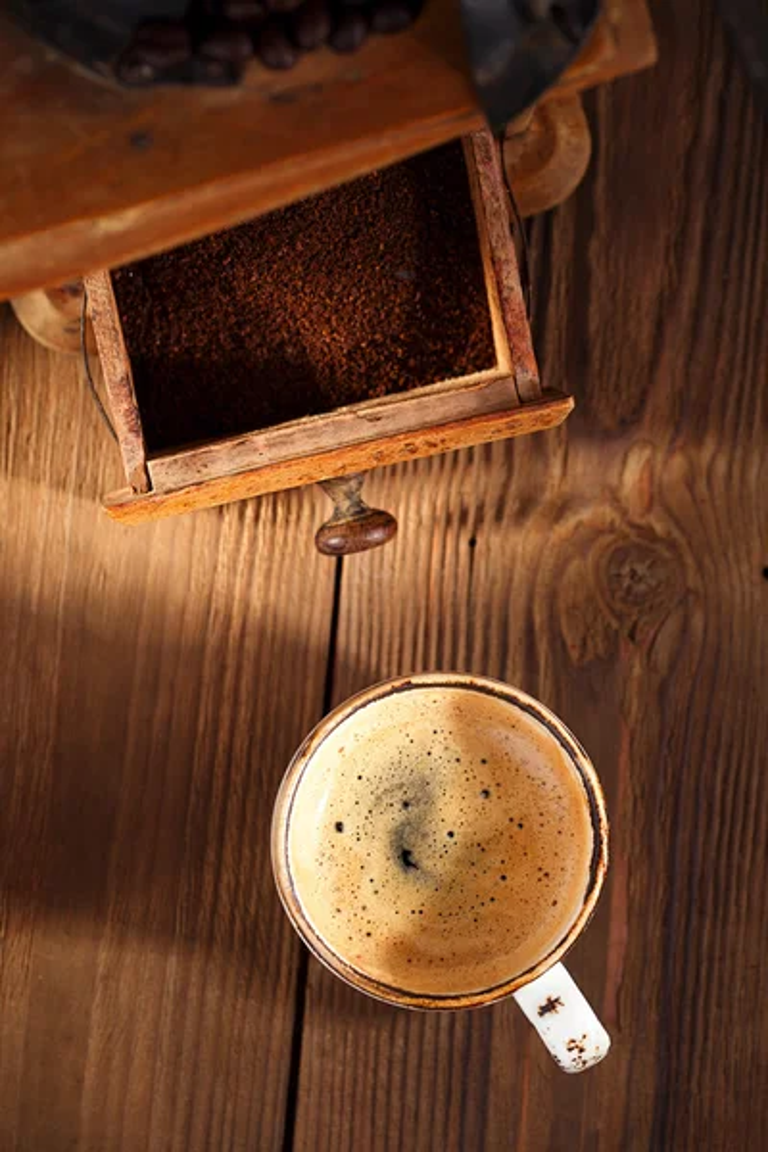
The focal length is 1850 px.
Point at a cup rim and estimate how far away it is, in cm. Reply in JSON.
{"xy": [287, 811], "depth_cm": 45.6}
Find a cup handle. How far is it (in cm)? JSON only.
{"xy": [563, 1020], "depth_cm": 45.3}
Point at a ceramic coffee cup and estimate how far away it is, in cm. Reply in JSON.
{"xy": [446, 851], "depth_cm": 47.9}
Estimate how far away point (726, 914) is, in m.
0.498
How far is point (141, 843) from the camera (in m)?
0.494
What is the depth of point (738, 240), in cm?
50.2
